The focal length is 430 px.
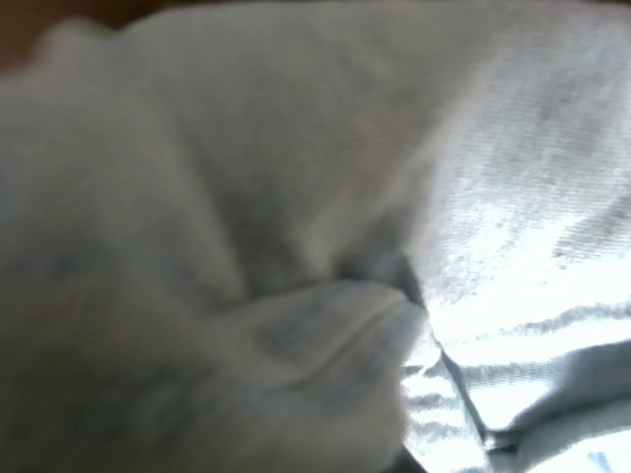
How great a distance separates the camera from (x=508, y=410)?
12.5 cm

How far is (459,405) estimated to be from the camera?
0.119 meters

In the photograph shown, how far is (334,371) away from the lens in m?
0.083

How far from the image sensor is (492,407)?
12.3 cm

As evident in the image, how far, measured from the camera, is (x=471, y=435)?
0.126 m

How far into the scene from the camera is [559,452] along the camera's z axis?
0.431 feet
